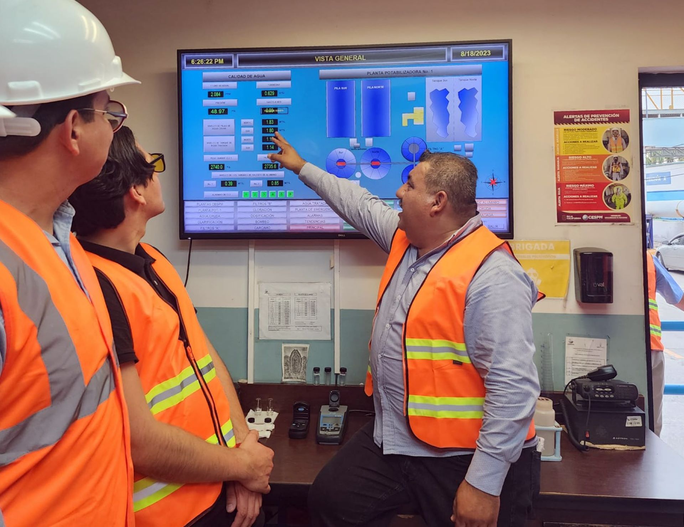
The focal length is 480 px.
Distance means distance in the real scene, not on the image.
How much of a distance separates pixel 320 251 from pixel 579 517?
146 centimetres

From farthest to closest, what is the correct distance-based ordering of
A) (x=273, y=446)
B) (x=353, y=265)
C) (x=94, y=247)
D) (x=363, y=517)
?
(x=353, y=265) → (x=273, y=446) → (x=363, y=517) → (x=94, y=247)

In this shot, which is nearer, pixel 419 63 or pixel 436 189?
pixel 436 189

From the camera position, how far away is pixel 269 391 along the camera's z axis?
2.29 m

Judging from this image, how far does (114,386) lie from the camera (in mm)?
986

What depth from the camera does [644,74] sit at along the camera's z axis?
2.25 m

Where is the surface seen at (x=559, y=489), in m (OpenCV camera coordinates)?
(0.74, 0.77, 1.65)

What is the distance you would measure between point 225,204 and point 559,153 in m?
1.54

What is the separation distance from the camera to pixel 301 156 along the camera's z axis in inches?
87.4

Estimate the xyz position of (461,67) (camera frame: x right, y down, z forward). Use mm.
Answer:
(520, -856, 2111)

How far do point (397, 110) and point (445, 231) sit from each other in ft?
2.43

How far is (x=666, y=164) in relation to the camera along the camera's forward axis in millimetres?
2344

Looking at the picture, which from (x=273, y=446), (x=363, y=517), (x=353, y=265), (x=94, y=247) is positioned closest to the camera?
(x=94, y=247)

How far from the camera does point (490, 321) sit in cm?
146

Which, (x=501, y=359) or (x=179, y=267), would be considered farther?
(x=179, y=267)

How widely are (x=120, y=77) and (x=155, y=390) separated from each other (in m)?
0.73

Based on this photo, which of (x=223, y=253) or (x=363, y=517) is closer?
(x=363, y=517)

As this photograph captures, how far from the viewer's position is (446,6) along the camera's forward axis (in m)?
2.19

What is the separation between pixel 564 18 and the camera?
2.15 metres

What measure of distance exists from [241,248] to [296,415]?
2.70 feet

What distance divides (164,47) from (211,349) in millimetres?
1517

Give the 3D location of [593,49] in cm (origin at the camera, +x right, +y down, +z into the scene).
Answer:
(112, -95, 215)

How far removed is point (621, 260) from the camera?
2.18m
